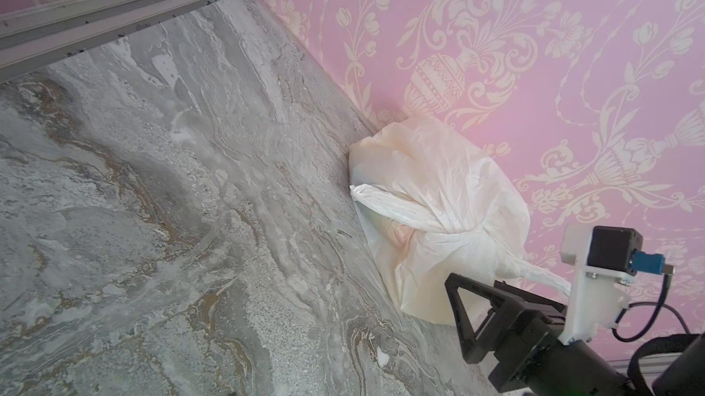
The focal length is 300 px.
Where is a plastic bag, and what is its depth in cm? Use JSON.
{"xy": [444, 215], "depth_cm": 32.4}
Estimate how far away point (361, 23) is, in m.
0.436
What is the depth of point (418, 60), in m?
0.449
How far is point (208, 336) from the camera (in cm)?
23.3
